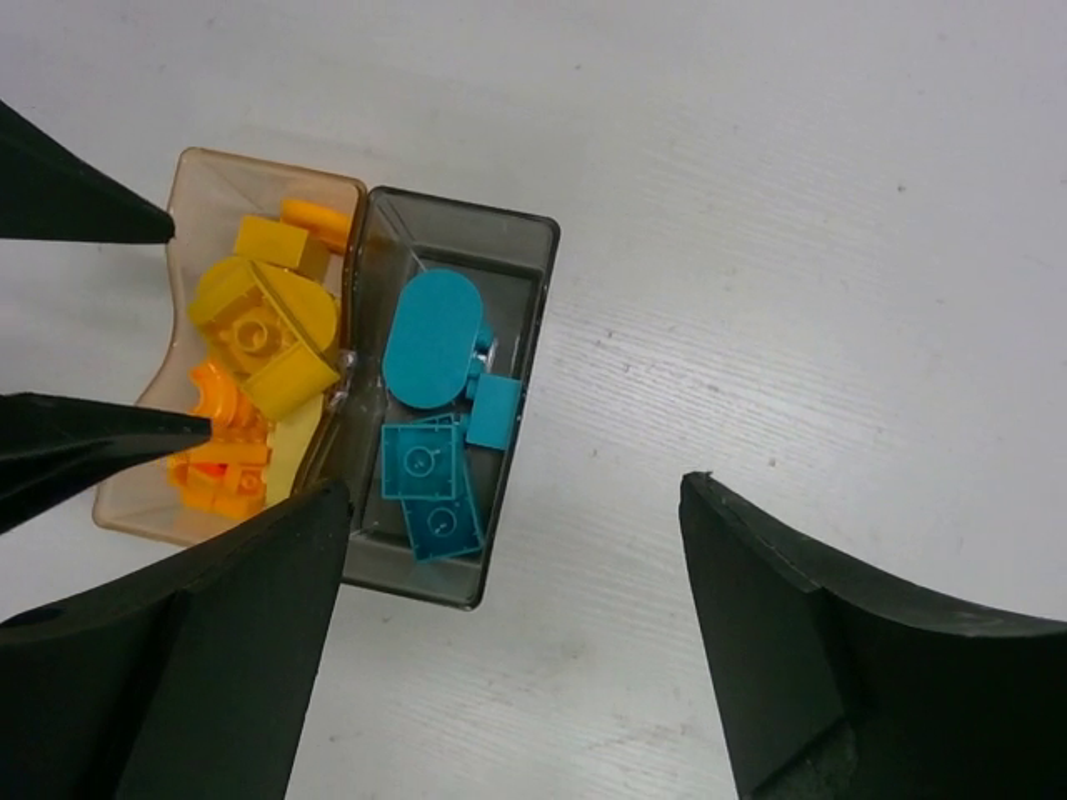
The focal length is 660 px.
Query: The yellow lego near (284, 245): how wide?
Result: approx. 0.7 inches
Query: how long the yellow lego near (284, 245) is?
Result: approx. 1.6 inches
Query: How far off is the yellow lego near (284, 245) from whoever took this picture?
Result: approx. 11.7 inches
